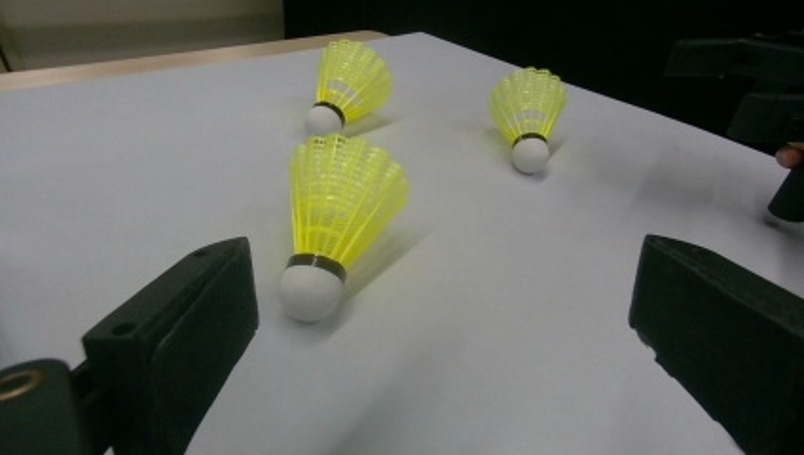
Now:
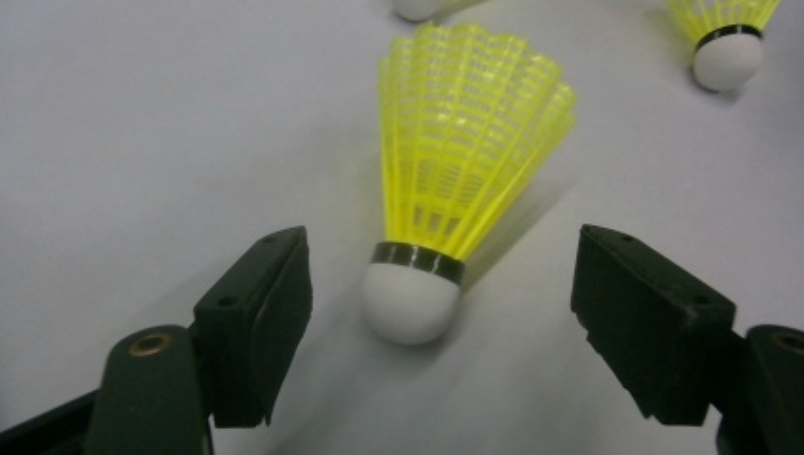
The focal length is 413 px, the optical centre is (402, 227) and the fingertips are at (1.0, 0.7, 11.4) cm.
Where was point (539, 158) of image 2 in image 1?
[387, 205]
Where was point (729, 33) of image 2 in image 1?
[526, 138]
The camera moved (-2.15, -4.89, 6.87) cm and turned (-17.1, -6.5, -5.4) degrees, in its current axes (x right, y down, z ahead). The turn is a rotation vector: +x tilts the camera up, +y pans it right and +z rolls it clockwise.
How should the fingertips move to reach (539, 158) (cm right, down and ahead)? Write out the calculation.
Match in image 1: (387, 205)
Lens distortion: small
With the camera's turn undone = (387, 205) rotated by (17.1, 6.5, 5.4) degrees = (443, 76)
Disparity in x = 443 - 539 = -96 px
Pixels from centre = 443 - 402 = 41 px
Depth = (focal length * move right - pixels from centre * move ahead) / disparity = (413 * (-2.15) - 41 * 6.87) / (-96) = (-887.95 - 281.67) / (-96) = -1169.62 / (-96) = 12.2 cm
Right of the camera = (x - centre x) * depth / focal length = (539 - 402) * 12.2 / 413 = 4.0 cm
Down from the camera = (y - centre y) * depth / focal length = (158 - 227) * 12.2 / 413 = -2.0 cm
From the fingertips = (right, down, depth) - fingertips = (4.0, -2.0, 12.2) - (1.0, 0.7, 11.4) = (3.0, -2.7, 0.8) cm
Is that point where the fingertips would close? no
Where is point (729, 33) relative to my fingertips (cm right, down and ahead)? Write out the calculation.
Match in image 1: (526, 138)
Lens distortion: small
With the camera's turn undone = (526, 138) rotated by (17.1, 6.5, 5.4) degrees = (614, 5)
Disparity in x = 614 - 729 = -115 px
Pixels from centre = 614 - 402 = 212 px
Depth = (focal length * move right - pixels from centre * move ahead) / disparity = (413 * (-2.15) - 212 * 6.87) / (-115) = (-887.95 - 1456.44) / (-115) = -2344.39 / (-115) = 20.4 cm
Right of the camera ≈ 16.3 cm
Down from the camera ≈ -9.7 cm
From the fingertips = (right, down, depth) - fingertips = (16.3, -9.7, 20.4) - (1.0, 0.7, 11.4) = (15.3, -10.4, 9.0) cm
Is that point where the fingertips would close? no
